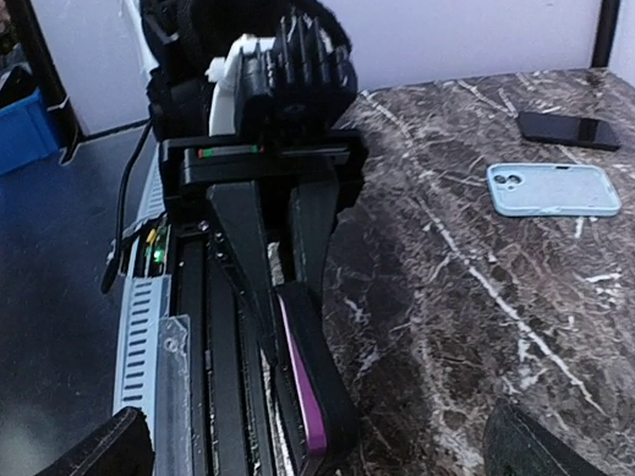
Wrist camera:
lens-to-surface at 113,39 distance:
53.2 cm
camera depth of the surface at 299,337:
15.3 cm
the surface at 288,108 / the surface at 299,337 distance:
8.2 cm
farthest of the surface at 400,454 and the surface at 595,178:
the surface at 595,178
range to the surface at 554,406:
26.0 cm
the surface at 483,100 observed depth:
56.7 cm
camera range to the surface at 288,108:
13.4 cm
